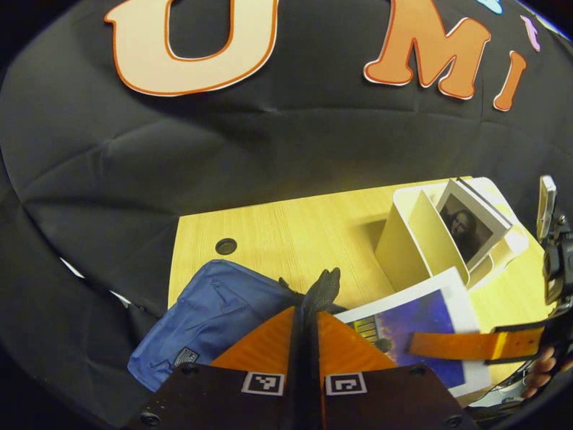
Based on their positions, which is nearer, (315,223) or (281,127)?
(281,127)

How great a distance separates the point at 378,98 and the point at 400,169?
321mm

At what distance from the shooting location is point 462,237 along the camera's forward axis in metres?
0.384

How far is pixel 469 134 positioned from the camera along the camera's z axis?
22.00 inches

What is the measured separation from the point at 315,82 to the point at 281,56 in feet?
0.289

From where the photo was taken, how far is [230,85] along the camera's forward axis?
0.346m

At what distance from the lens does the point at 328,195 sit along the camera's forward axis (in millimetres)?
721

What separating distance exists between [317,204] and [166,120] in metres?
0.494

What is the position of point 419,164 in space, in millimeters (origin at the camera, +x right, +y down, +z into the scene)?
(440, -192, 661)

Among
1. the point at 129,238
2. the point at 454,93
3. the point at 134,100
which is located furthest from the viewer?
the point at 129,238

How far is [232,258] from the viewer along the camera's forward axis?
571mm

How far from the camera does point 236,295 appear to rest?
0.382 m

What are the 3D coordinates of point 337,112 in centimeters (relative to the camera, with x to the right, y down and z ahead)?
(10.6, -24.9, 44.3)

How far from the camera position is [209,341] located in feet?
1.023

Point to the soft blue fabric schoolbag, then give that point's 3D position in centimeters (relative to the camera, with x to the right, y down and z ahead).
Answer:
[206,320], at (-13.8, 20.1, 33.9)

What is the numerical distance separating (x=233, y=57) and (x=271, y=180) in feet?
1.232

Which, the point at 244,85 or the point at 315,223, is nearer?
the point at 244,85

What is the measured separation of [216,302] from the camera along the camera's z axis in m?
0.365
